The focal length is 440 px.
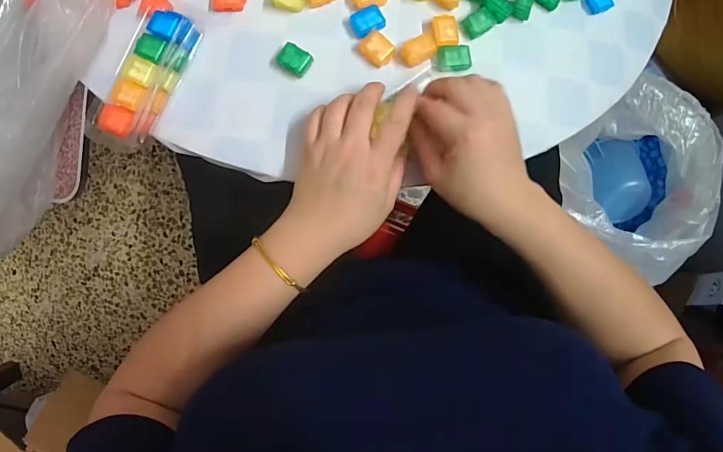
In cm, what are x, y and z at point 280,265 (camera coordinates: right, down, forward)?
(-5.8, 2.9, 31.6)

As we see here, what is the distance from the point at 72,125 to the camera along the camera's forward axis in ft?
1.45

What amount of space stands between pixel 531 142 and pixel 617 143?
0.55m

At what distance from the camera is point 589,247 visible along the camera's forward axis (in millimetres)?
304

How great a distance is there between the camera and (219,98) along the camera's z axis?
1.160ft

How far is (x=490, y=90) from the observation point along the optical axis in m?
0.31

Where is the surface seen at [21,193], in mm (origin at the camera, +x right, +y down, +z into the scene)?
(-389, -21, 398)

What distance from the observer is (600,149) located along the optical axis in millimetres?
757

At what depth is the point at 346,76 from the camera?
14.28 inches

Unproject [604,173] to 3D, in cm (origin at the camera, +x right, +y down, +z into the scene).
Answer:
(45.6, -8.0, 73.1)

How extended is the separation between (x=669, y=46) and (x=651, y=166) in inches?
13.73

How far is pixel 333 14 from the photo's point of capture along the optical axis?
35.5 centimetres

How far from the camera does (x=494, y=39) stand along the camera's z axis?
36.1cm

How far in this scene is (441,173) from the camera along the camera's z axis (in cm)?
32.0

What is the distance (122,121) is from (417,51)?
0.25 m
